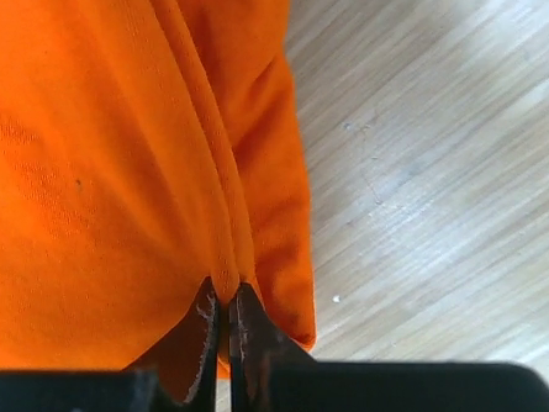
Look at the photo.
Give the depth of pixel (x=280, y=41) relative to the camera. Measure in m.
0.139 m
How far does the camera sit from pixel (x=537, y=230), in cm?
15.6 cm
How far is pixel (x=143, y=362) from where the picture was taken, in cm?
8.4 cm
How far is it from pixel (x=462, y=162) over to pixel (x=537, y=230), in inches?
1.3 in
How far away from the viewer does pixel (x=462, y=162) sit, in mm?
151 mm
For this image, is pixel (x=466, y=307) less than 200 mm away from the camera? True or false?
True
